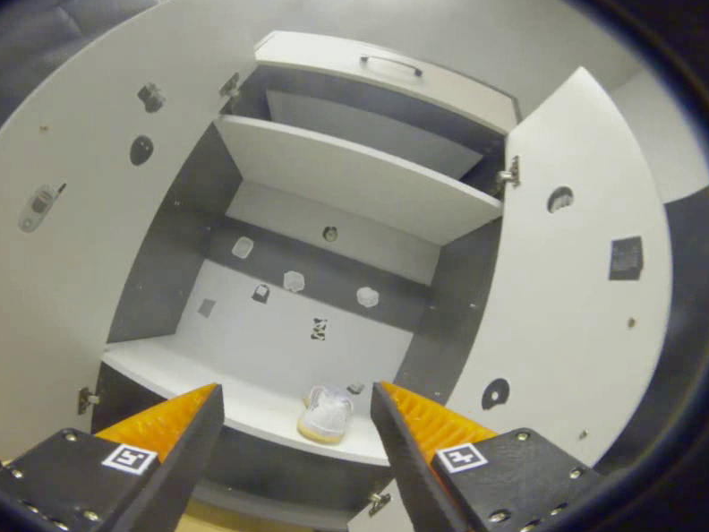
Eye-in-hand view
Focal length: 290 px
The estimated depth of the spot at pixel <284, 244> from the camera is 633 millimetres.
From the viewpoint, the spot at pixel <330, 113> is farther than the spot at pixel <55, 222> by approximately 409 millimetres.
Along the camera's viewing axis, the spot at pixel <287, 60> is 414 millimetres out.
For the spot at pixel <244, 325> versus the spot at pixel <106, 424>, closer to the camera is the spot at pixel <106, 424>.
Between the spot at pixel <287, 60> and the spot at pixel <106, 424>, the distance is 856 millimetres.
